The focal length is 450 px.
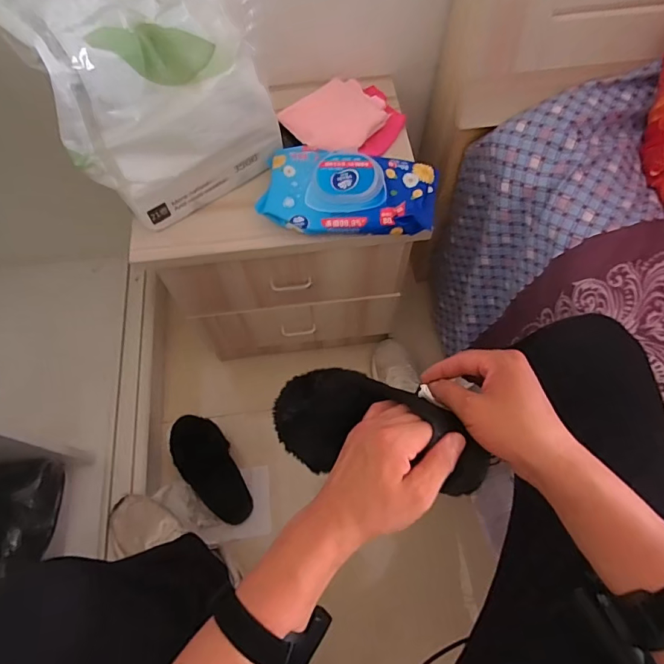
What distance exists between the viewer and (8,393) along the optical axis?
2.954 ft

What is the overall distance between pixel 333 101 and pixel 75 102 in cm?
38.0

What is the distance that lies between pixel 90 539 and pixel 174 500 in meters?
0.16

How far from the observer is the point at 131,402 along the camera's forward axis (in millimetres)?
942

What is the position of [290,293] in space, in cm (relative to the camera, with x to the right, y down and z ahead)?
(-7.4, -6.7, 78.8)

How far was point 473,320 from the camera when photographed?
84.6 centimetres

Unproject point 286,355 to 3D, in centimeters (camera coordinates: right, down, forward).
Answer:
(-10.8, 5.6, 106.4)

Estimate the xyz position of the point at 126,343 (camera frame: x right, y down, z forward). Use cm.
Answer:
(-45.5, 2.5, 99.6)

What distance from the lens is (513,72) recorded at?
638 mm

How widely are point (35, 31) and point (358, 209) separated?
395mm

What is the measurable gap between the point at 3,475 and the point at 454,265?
91.7 centimetres

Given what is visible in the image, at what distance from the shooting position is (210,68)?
537 mm

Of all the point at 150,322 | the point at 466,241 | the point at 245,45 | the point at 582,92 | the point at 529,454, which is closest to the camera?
the point at 529,454

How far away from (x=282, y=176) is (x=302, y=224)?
80 mm

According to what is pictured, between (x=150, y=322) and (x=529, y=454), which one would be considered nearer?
(x=529, y=454)

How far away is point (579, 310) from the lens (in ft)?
1.95

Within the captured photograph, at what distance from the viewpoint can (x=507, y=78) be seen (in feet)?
2.11

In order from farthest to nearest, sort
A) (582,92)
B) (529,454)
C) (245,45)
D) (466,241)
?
(466,241) > (582,92) > (245,45) > (529,454)

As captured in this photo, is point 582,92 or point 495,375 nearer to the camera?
point 495,375

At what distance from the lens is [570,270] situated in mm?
606

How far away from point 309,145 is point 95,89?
0.30m

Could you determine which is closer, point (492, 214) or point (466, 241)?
point (492, 214)

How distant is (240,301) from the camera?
799 mm
